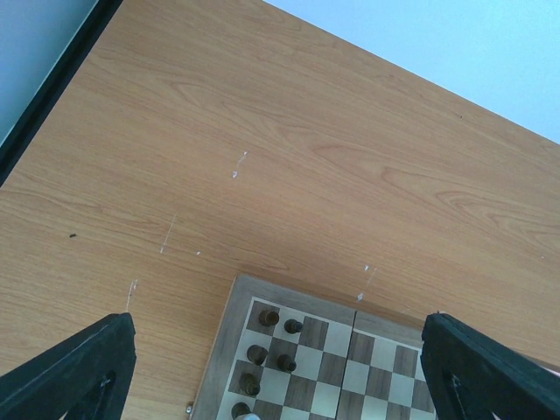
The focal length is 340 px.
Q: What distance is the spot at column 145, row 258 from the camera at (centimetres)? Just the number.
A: 37.2
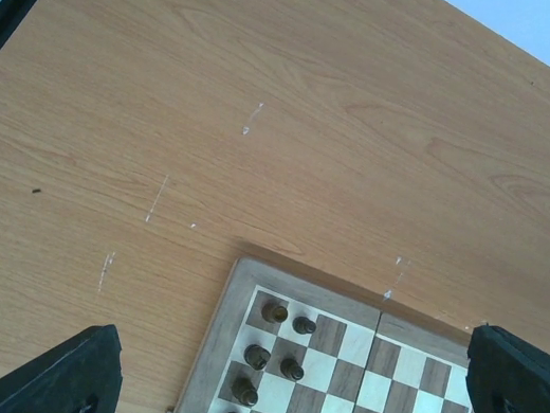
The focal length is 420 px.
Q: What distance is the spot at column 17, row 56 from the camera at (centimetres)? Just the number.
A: 36.8
